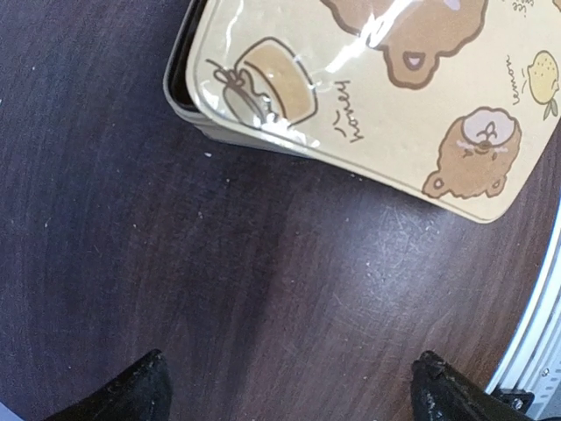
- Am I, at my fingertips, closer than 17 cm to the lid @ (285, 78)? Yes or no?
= yes
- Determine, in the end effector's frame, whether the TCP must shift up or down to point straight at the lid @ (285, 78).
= up
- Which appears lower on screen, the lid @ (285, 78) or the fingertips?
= the fingertips
